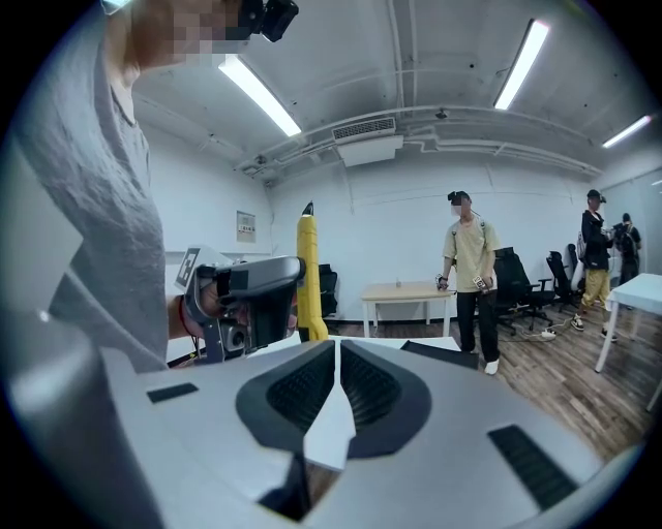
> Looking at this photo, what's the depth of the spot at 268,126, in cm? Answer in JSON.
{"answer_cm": 175.2}
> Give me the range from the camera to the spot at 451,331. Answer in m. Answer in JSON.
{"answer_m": 1.831}
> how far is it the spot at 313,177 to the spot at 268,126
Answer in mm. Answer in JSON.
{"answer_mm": 1248}
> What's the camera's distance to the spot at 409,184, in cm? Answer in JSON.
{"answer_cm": 231.5}
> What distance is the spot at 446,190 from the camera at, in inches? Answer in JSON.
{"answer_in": 83.6}
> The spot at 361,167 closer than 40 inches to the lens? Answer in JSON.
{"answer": false}
